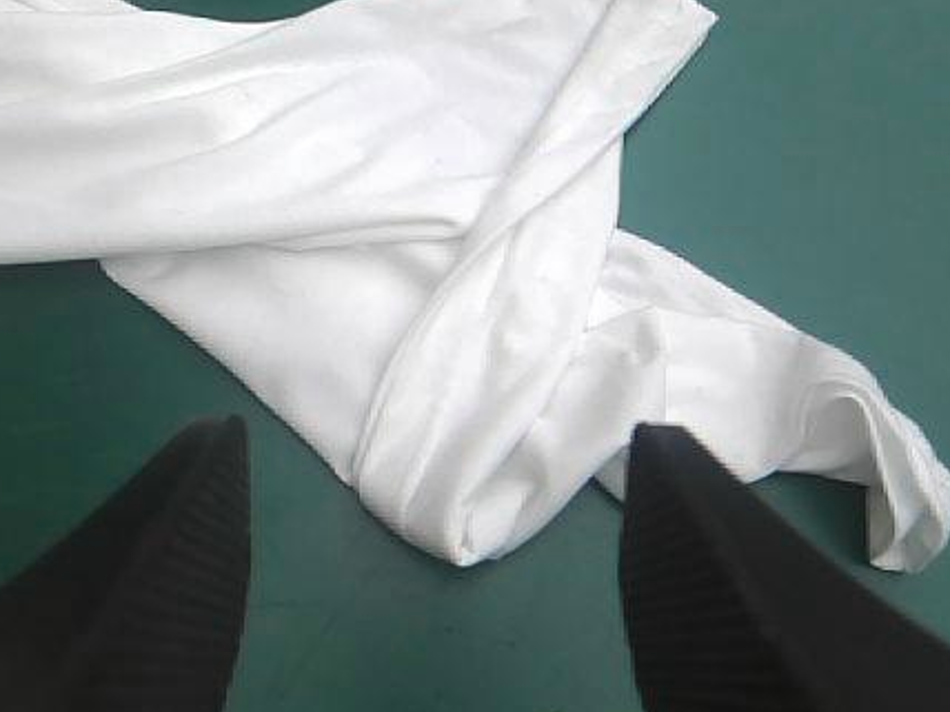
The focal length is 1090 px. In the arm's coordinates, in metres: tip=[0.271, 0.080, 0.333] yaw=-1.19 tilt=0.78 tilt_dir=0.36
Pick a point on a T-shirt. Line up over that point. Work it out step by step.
T-shirt: at (269, 127)
Where the gripper would land: (407, 625)
Offset right in the picture ≈ -0.054 m
Offset up in the picture ≈ 0.171 m
Picture right, in the arm's axes = (cos(yaw), sin(yaw)) = (cos(-1.19), sin(-1.19)) = (0.372, -0.928)
Picture up, in the arm's axes = (-sin(yaw), cos(yaw)) = (0.928, 0.372)
Move = offset right × picture right + offset up × picture up = -0.054 × (0.372, -0.928) + 0.171 × (0.928, 0.372) = (0.139, 0.114) m
Goal = tip + move = (0.271, 0.080) + (0.139, 0.114) = (0.410, 0.194) m
Length of the move = √(0.139² + 0.114²) = 0.180 m
Already lined up (within 0.02 m)? 0.180 ≥ 0.02, so no
